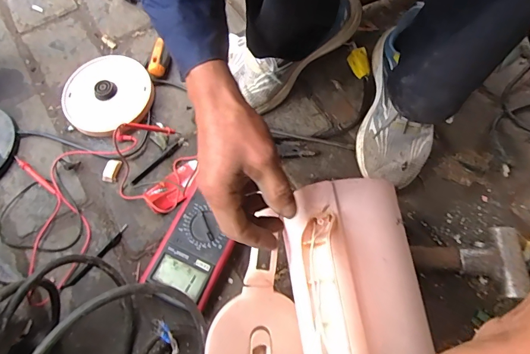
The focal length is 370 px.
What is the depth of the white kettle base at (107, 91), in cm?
60.3
